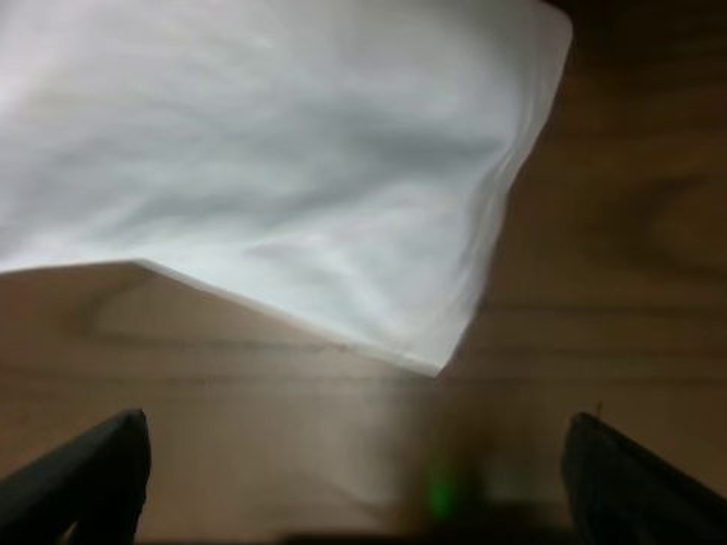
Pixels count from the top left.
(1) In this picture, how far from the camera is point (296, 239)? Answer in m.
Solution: 0.194 metres from the camera.
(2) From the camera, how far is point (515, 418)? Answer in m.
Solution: About 0.230 metres from the camera.
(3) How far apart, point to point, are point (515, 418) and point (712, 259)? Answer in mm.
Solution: Looks like 105 millimetres.
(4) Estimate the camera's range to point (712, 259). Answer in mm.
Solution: Around 189 millimetres.
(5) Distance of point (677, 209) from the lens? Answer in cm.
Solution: It's about 18.2 centimetres away.
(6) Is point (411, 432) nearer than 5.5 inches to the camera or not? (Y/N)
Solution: N
